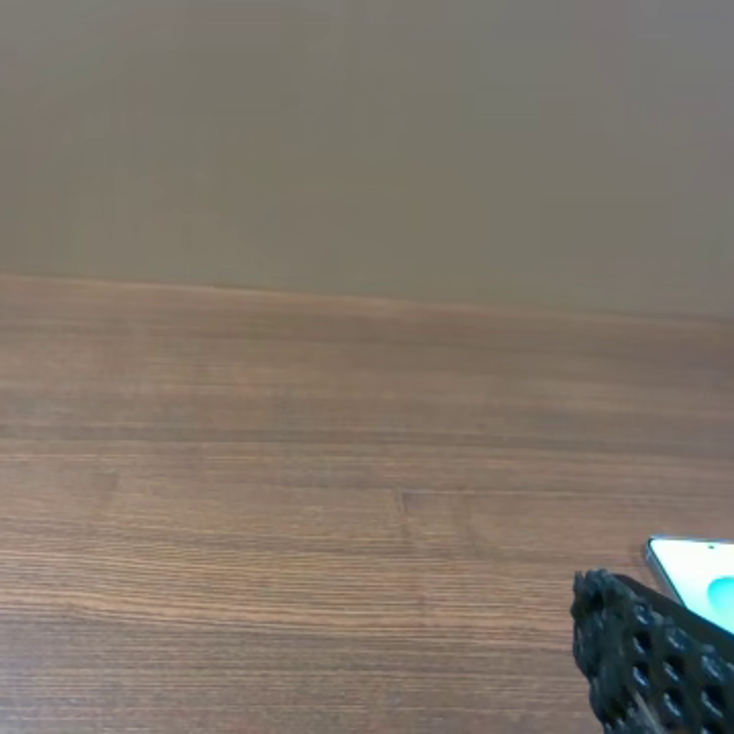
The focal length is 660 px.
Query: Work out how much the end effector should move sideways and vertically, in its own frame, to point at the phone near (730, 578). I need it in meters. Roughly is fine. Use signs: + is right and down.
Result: (+0.23, +0.17)
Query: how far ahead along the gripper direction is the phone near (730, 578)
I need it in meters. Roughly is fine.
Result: 0.18
